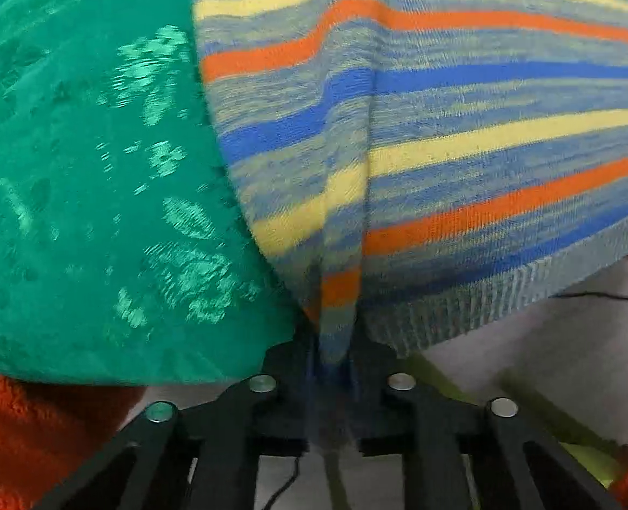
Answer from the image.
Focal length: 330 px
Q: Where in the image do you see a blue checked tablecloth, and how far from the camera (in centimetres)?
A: Not in frame.
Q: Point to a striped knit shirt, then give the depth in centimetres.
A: (435, 90), 10 centimeters
